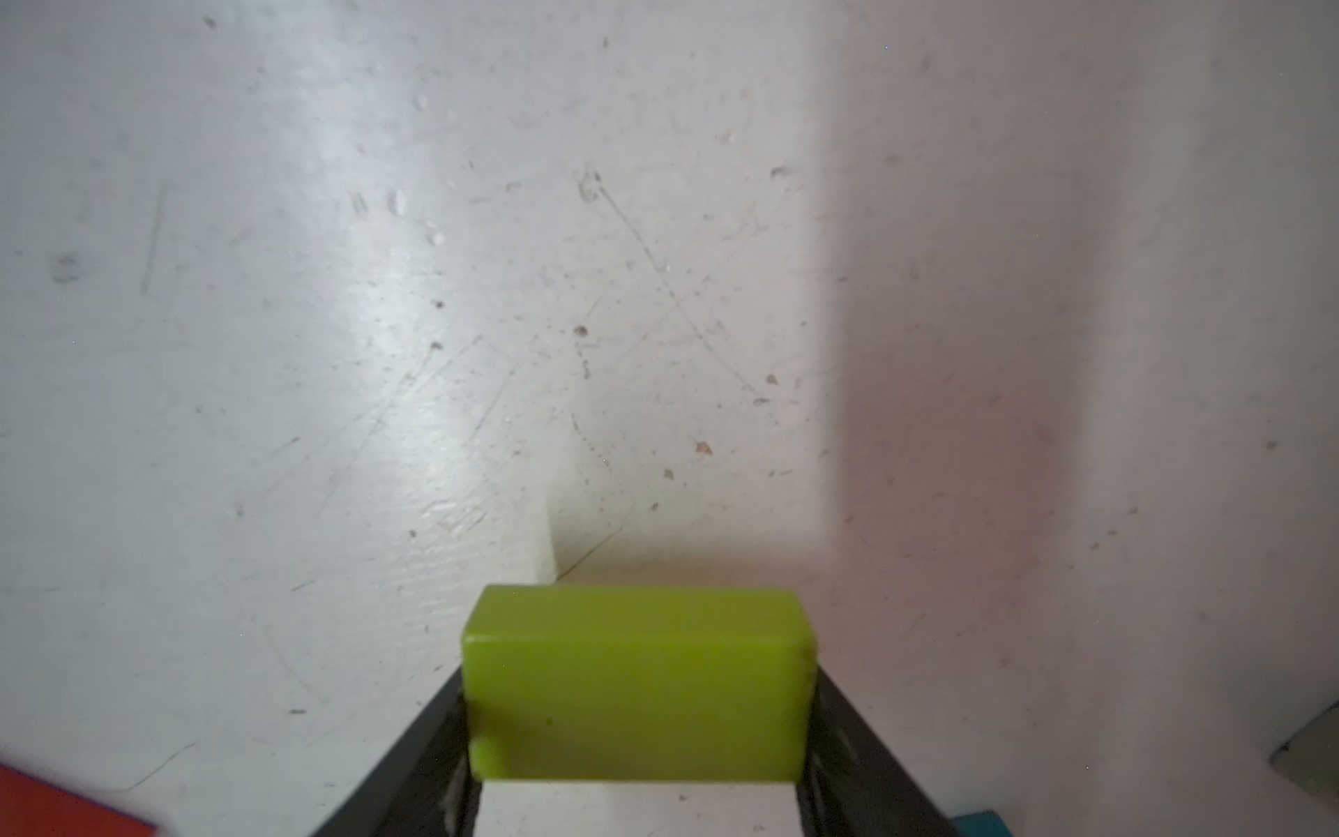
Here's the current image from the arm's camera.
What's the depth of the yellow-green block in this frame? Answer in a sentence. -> The yellow-green block has a depth from the camera of 0.079 metres.
